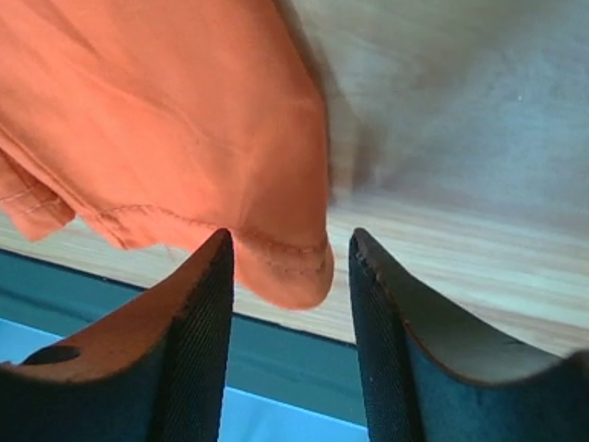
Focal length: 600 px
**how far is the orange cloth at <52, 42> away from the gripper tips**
It measures 7.3 centimeters.

